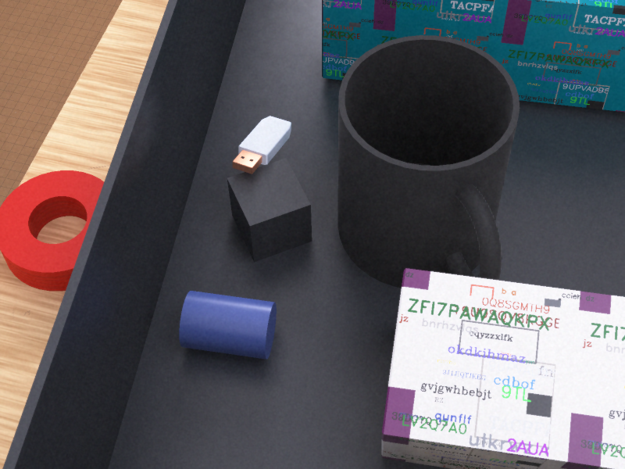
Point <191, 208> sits 0.589 m from the camera.
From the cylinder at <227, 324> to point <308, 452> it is 0.074 m.
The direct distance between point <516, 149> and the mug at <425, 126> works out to 0.069 m.
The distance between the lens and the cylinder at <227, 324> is 0.514 m.
